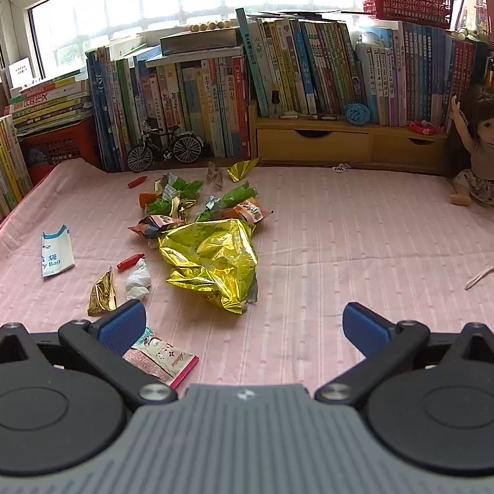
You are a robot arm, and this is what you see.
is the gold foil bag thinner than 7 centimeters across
No
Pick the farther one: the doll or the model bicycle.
model bicycle
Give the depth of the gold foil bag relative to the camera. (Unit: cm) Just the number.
40.6
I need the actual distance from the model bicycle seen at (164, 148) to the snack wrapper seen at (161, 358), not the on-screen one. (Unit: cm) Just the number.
50.7
